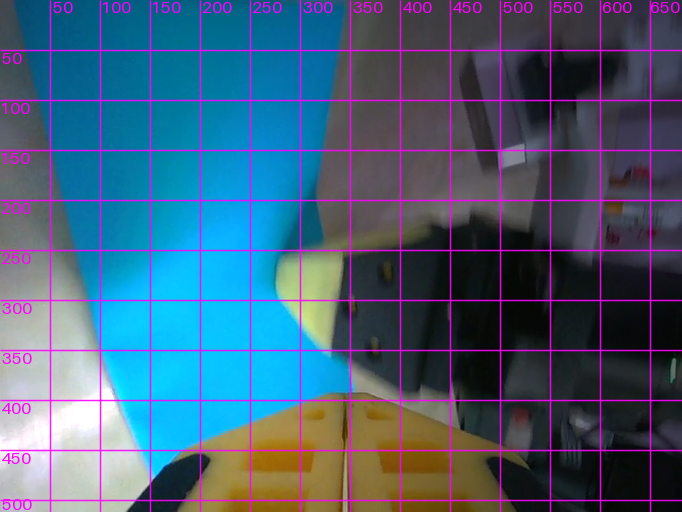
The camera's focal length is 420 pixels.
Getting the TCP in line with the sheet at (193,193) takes 0.053 m left and 0.021 m up.
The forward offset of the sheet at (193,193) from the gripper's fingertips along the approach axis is 0.065 m.
